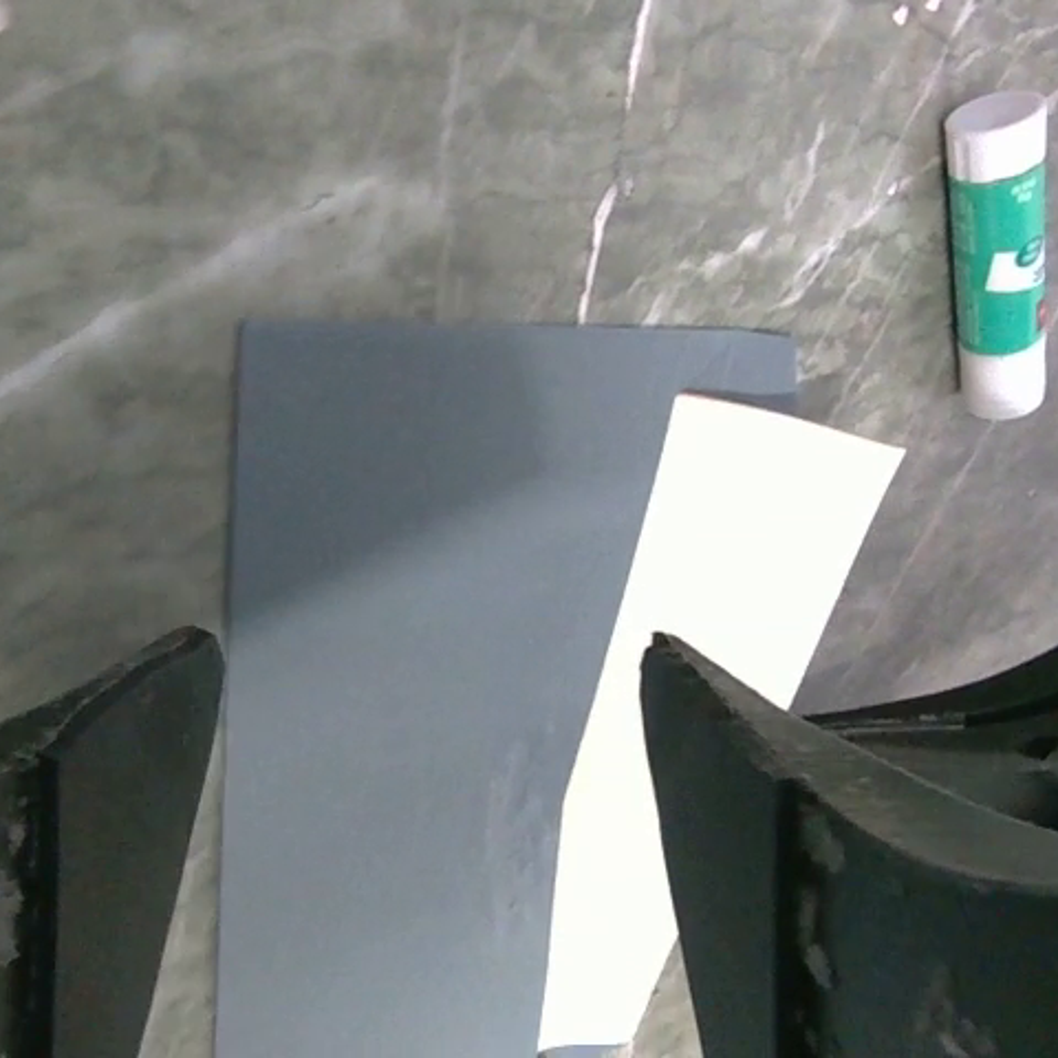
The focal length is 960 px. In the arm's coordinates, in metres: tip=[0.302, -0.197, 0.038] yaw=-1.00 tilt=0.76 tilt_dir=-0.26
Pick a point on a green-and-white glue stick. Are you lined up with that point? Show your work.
Green-and-white glue stick: at (995, 126)
Spot straight below the gripper: (340, 580)
Offset right in the picture ~ 0.151 m
Offset up in the picture ~ 0.078 m
Picture right, in the arm's axes = (cos(yaw), sin(yaw)) = (cos(-1.00), sin(-1.00)) = (0.540, -0.841)
Picture up, in the arm's axes = (-sin(yaw), cos(yaw)) = (0.841, 0.540)
Move = offset right * picture right + offset up * picture up = 0.151 * (0.540, -0.841) + 0.078 * (0.841, 0.540) = (0.147, -0.085) m
Target = tip + move = (0.302, -0.197) + (0.147, -0.085) = (0.449, -0.282) m
Distance to move = sqrt(0.147**2 + (-0.085)**2) = 0.170 m
Lined up (within 0.02 m)? 0.170 >= 0.02, so no
